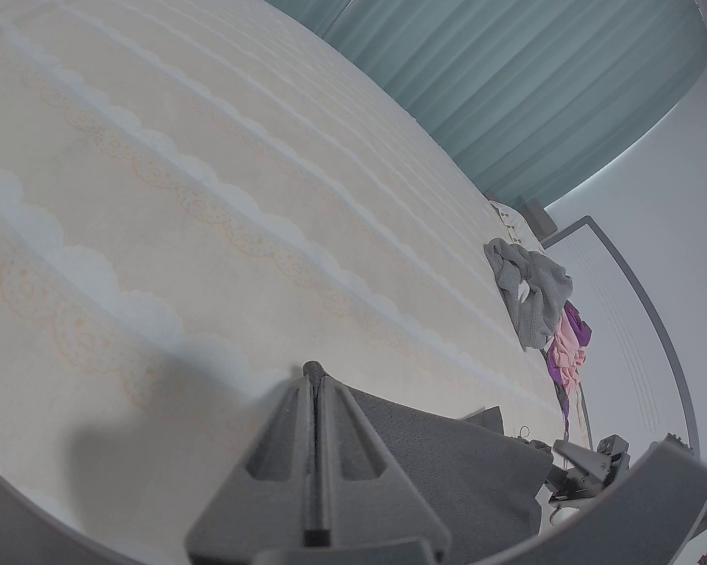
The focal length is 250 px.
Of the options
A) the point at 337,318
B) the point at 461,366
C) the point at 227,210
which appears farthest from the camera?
the point at 461,366

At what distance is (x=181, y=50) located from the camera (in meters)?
0.135

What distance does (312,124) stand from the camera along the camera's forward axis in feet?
0.729

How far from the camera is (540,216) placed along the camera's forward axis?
4.571 feet

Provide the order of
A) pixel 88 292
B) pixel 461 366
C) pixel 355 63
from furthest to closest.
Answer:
pixel 355 63 > pixel 461 366 > pixel 88 292

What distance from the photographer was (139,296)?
2.77 inches

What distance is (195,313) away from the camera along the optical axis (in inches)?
3.29

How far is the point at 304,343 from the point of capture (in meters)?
0.113

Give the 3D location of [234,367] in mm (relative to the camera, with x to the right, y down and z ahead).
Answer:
(-44, 33, 86)

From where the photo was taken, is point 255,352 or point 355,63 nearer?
point 255,352

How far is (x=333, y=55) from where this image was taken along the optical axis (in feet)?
2.114

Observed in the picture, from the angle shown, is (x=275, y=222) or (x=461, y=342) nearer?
(x=275, y=222)

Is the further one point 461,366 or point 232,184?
point 461,366

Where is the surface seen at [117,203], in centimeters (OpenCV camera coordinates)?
(-9.7, -3.1, 7.3)

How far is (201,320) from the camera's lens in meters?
0.084

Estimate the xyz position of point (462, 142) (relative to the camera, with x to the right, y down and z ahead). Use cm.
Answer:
(66.2, -79.3, 128.8)

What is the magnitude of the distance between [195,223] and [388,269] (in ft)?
0.446

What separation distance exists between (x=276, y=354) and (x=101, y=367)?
0.066 metres

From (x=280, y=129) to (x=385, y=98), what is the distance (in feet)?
2.633

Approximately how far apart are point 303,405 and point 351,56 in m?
1.514

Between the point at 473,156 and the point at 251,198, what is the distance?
1.608 meters

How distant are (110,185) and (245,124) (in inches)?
4.41

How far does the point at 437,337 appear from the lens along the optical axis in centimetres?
20.0
